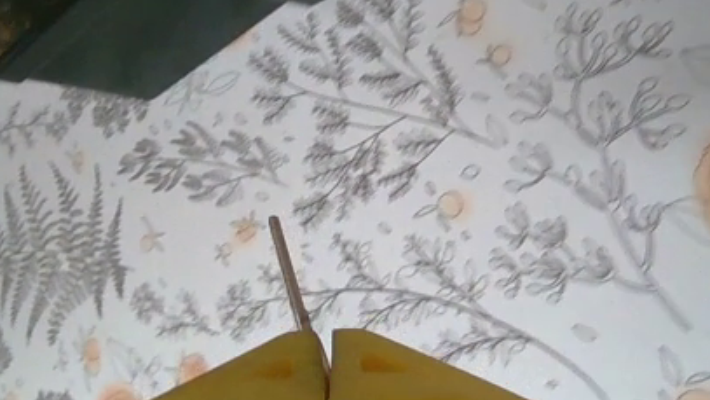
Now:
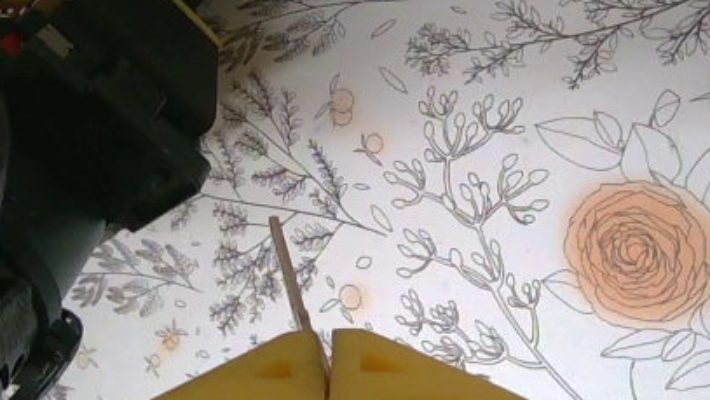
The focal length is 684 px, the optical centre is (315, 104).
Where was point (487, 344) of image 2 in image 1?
[593, 264]
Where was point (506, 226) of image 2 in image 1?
[634, 148]
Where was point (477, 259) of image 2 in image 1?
[596, 178]
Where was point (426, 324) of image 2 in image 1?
[529, 238]
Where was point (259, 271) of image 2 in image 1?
[353, 171]
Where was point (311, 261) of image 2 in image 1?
[413, 165]
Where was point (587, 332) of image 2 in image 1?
[706, 261]
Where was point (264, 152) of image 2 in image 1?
[378, 55]
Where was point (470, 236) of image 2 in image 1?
[592, 155]
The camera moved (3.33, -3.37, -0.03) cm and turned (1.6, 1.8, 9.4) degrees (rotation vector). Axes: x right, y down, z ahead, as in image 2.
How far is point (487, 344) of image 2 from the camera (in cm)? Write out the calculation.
Same point in image 1: (593, 264)
Lens distortion: small
Without the rotation = (593, 264) rotated by (-1.6, -1.8, -9.4) degrees = (594, 236)
Disparity in y = 236 − 344 = -108 px
Pixels from centre = 236 − 104 = 132 px
Depth = (focal length × move down − pixels from centre × move ahead) ÷ disparity = (684 × (-3.37) − 132 × (-0.03)) ÷ (-108) = (-2305.08 − (-3.96)) ÷ (-108) = -2301.12 ÷ (-108) = 21.3 cm
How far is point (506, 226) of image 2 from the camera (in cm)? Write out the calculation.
Same point in image 1: (634, 148)
Lens distortion: small
Without the rotation = (634, 148) rotated by (-1.6, -1.8, -9.4) degrees = (613, 116)
Disparity in y = 116 − 226 = -110 px
Pixels from centre = 116 − 104 = 12 px
Depth = (focal length × move down − pixels from centre × move ahead) ÷ disparity = (684 × (-3.37) − 12 × (-0.03)) ÷ (-110) = (-2305.08 − (-0.36)) ÷ (-110) = -2304.72 ÷ (-110) = 21.0 cm
